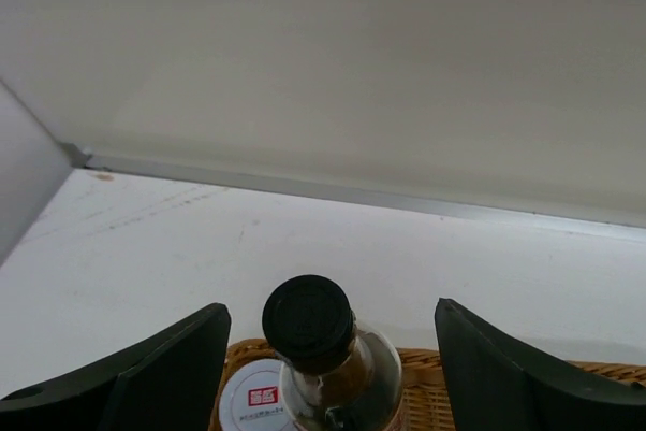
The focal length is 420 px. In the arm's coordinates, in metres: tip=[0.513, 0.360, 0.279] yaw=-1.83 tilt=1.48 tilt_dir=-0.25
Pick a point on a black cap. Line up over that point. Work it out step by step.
Black cap: pixel (308, 319)
Spot straight below the gripper: (331, 311)
Gap right in the image ≈ -0.007 m
Gap up in the image ≈ -0.005 m
Image right, in the arm's axes = (cos(yaw), sin(yaw)) = (cos(-1.83), sin(-1.83)) = (-0.256, -0.967)
Image up, in the arm's axes = (-sin(yaw), cos(yaw)) = (0.967, -0.256)
Move = gap right · image right + gap up · image up = -0.007 · (-0.256, -0.967) + (-0.005) · (0.967, -0.256) = (-0.003, 0.008) m
Goal = tip + move = (0.513, 0.360) + (-0.003, 0.008) = (0.510, 0.368) m
Length of the move = √((-0.003)² + 0.008²) = 0.009 m
Lined up to begin with (within 0.02 m)? 0.009 < 0.02, so yes
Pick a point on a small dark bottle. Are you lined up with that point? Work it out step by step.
Small dark bottle: pixel (325, 368)
Spot straight below the gripper: (331, 311)
Gap right in the image ≈ -0.004 m
Gap up in the image ≈ -0.017 m
Image right, in the arm's axes = (cos(yaw), sin(yaw)) = (cos(-1.83), sin(-1.83)) = (-0.256, -0.967)
Image up, in the arm's axes = (-sin(yaw), cos(yaw)) = (0.967, -0.256)
Move = gap right · image right + gap up · image up = -0.004 · (-0.256, -0.967) + (-0.017) · (0.967, -0.256) = (-0.015, 0.008) m
Goal = tip + move = (0.513, 0.360) + (-0.015, 0.008) = (0.498, 0.368) m
Length of the move = √((-0.015)² + 0.008²) = 0.017 m
Lined up (within 0.02 m)? 0.017 < 0.02, so yes
